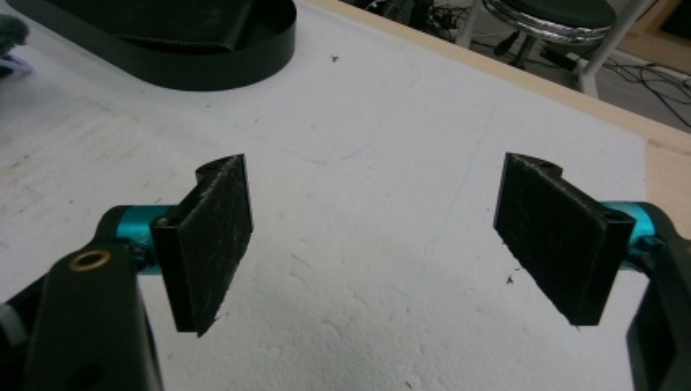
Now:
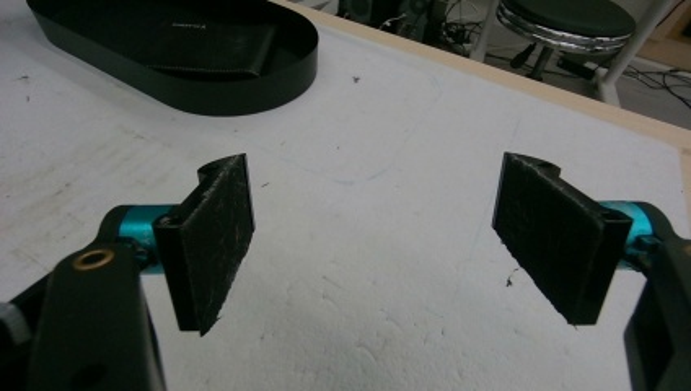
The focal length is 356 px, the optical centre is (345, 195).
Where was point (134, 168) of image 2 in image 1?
[99, 142]
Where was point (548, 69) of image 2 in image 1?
[530, 58]
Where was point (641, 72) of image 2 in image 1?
[620, 65]
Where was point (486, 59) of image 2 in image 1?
[471, 46]
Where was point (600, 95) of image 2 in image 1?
[580, 86]
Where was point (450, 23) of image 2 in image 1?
[437, 7]
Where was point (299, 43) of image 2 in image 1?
[276, 18]
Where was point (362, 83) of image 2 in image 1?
[340, 63]
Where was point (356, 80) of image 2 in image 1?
[334, 59]
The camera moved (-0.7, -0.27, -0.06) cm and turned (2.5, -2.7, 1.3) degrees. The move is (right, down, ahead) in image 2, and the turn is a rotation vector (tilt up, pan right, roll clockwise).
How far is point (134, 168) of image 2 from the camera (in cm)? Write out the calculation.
Match in image 1: (99, 142)
Lens distortion: small
Without the rotation = (99, 142) rotated by (-2.5, 2.7, -1.3) degrees = (123, 164)
Disparity in x = 123 − 134 = -11 px
Pixels from centre = 123 − 345 = -222 px
Depth = (focal length × move right − pixels from centre × move ahead) ÷ disparity = (356 × (-0.7) − (-222) × (-0.06)) ÷ (-11) = (-249.2 − 13.32) ÷ (-11) = -262.52 ÷ (-11) = 23.9 cm
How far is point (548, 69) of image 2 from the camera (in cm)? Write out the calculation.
Match in image 1: (530, 58)
Lens distortion: small
Without the rotation = (530, 58) rotated by (-2.5, 2.7, -1.3) degrees = (546, 68)
Disparity in x = 546 − 548 = -2 px, too small to triangulate
Estimated depth ≈ 175.0 cm
